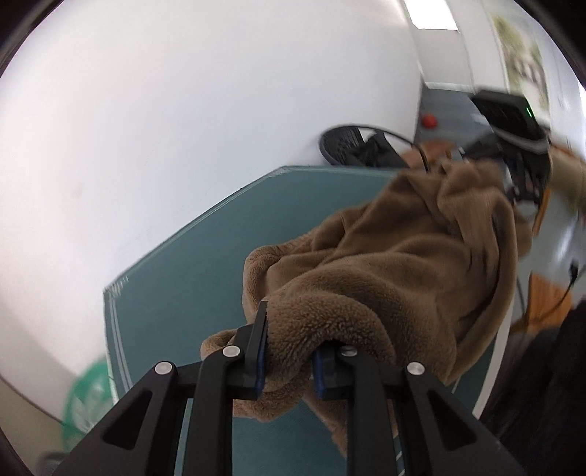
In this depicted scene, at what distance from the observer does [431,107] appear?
6.310 feet

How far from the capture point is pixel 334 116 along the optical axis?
38.57 inches

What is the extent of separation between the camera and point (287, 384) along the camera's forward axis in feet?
0.290

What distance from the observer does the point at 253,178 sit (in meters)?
0.783

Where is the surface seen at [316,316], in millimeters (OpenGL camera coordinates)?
(11, -26, -85)

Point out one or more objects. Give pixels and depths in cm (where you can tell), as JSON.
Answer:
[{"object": "black mesh chair", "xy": [344, 145]}, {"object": "teal table", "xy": [190, 278], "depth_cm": 44.9}, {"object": "brown fleece garment", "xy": [396, 264]}]

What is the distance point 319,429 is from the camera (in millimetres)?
167

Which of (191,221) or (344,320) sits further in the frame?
(191,221)

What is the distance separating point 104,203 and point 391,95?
73.92 inches

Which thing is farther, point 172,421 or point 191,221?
point 191,221

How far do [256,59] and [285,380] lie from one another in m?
0.915

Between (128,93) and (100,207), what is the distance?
313mm

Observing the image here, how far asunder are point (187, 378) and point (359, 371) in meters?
0.061

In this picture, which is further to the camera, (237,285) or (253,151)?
(253,151)

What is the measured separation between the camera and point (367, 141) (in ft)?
3.348

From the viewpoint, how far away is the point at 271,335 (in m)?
0.087

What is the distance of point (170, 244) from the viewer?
62.0 cm

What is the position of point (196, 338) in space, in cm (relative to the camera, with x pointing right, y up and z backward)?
(-14.6, -14.2, -31.6)
